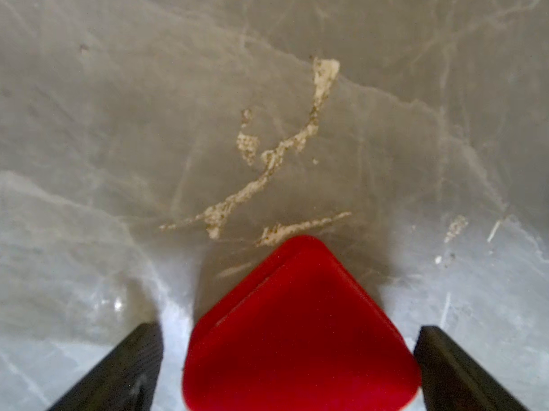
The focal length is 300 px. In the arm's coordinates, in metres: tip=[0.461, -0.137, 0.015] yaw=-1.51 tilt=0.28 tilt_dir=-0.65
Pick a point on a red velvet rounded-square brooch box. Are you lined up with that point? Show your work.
Red velvet rounded-square brooch box: pixel (300, 373)
Spot straight below the gripper: (283, 342)
Error right in the picture ≈ 0.002 m
Error up in the picture ≈ 0.001 m
Picture right, in the arm's axes = (cos(yaw), sin(yaw)) = (cos(-1.51), sin(-1.51)) = (0.061, -0.998)
Picture up, in the arm's axes = (-sin(yaw), cos(yaw)) = (0.998, 0.061)
Move = error right * picture right + error up * picture up = 0.002 * (0.061, -0.998) + 0.001 * (0.998, 0.061) = (0.001, -0.002) m
Goal = tip + move = (0.461, -0.137) + (0.001, -0.002) = (0.462, -0.139) m
Length of the move = sqrt(0.001^2 + (-0.002)^2) = 0.002 m
Lined up (within 0.02 m)? 0.002 < 0.02, so yes
